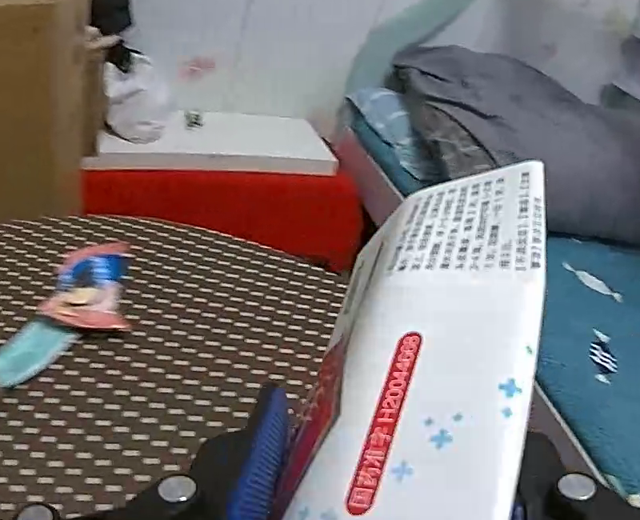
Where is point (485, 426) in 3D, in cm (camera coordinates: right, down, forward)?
(2.5, 2.6, 7.1)

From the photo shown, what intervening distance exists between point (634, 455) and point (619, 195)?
0.79 m

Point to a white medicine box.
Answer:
(434,375)

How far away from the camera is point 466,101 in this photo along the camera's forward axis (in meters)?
1.24

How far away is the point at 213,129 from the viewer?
135.5 centimetres

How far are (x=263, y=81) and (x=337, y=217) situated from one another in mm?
485

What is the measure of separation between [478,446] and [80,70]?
1.01m

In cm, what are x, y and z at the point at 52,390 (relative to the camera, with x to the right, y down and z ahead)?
(-16.2, 7.6, 25.7)

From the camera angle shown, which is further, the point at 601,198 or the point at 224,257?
the point at 601,198

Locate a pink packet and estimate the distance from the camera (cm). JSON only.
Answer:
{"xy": [89, 286], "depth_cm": 30.9}

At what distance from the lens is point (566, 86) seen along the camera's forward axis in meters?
1.72

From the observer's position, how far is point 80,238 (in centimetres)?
37.2

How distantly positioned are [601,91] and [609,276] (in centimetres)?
114.9

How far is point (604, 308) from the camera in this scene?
957 mm

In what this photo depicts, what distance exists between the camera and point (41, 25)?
573mm

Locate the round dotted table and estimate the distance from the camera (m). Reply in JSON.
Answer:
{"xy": [128, 416], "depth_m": 0.258}

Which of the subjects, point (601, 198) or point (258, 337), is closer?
point (258, 337)

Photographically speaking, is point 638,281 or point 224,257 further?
point 638,281

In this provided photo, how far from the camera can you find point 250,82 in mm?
1434

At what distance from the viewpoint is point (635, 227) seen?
47.31 inches

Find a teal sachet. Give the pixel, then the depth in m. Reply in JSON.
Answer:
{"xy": [24, 355], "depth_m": 0.266}
